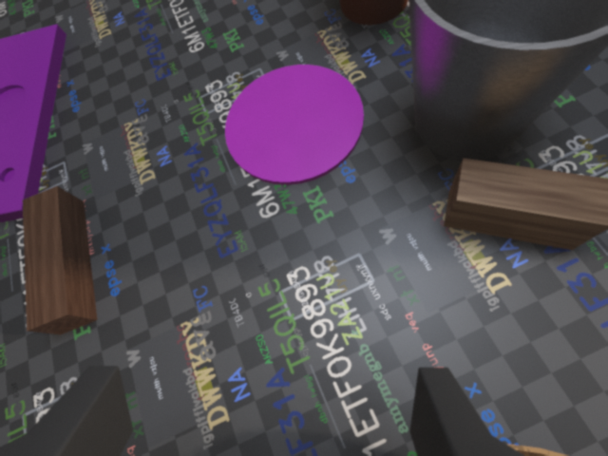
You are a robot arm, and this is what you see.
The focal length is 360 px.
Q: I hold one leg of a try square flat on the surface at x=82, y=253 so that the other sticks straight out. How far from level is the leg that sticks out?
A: 0 degrees
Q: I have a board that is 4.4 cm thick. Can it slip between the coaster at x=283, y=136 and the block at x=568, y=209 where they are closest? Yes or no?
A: yes
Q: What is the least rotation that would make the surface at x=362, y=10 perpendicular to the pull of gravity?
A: 84 degrees
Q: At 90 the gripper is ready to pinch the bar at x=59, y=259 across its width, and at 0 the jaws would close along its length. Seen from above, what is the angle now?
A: 70 degrees
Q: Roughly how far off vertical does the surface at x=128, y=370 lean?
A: 90 degrees
